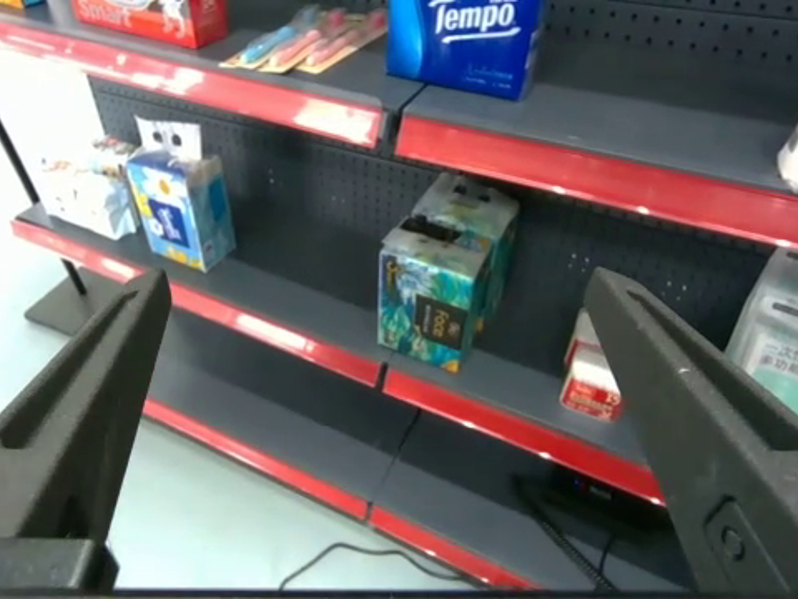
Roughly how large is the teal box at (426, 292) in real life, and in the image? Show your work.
Physical span ~ 19.1 cm
Edges: (411, 355), (443, 229)
Span in the image = sqrt((443 - 411)**2 + (355 - 229)**2) = 130 px
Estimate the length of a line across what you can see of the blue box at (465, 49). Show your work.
Physical span ~ 15.3 cm
Edges: (388, 49), (534, 49)
Span in the image = 534 - 388 = 146 px
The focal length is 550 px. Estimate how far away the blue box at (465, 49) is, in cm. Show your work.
Depth = focal length * physical span / span in the image = 550 * 15.3 / 146 = 57.6 cm
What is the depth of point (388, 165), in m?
0.91
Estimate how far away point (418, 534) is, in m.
0.98
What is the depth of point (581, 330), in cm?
75.9
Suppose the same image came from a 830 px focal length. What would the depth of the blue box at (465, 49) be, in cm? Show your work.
Depth = focal length * physical span / span in the image = 830 * 15.3 / 146 = 87.0 cm
